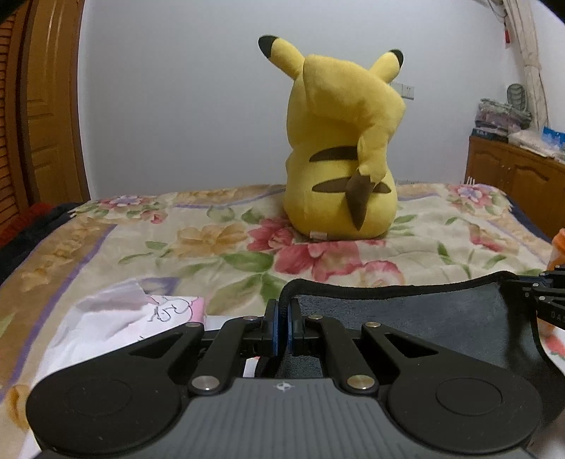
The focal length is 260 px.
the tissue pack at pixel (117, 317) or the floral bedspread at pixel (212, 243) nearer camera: the tissue pack
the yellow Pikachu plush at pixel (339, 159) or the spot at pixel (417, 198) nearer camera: the yellow Pikachu plush at pixel (339, 159)
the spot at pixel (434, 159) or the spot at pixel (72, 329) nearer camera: the spot at pixel (72, 329)
